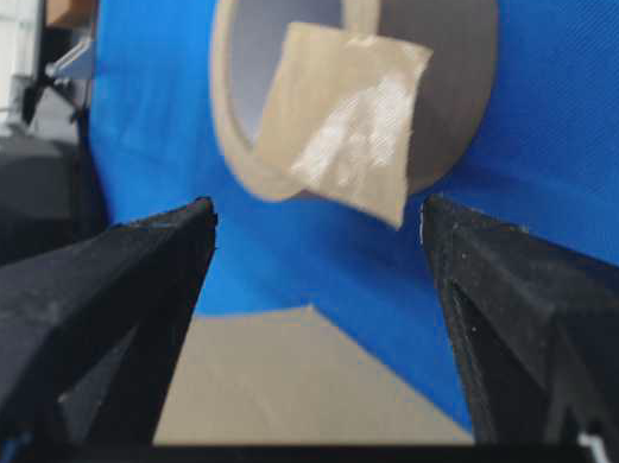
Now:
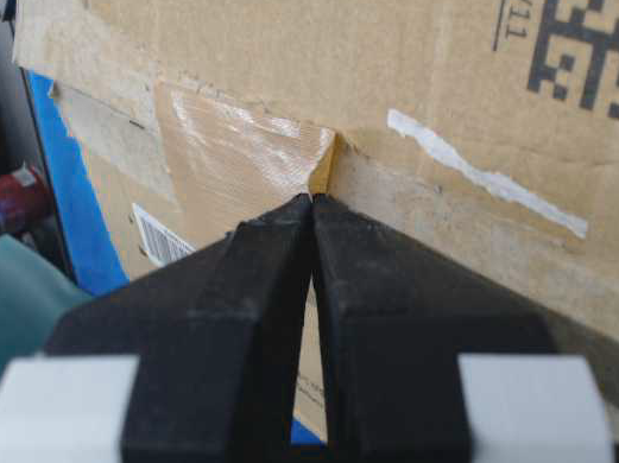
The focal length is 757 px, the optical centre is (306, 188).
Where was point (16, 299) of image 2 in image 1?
out of view
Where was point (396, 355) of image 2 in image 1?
on the gripper
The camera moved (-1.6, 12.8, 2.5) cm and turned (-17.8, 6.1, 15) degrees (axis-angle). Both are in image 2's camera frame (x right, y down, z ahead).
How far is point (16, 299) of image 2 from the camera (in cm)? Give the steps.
Same point in image 1: out of view, so can't triangulate
Estimated depth ≈ 76.5 cm
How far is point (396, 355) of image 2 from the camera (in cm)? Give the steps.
Same point in image 1: it moves with the camera, so can't triangulate
Estimated depth ≈ 6.9 cm
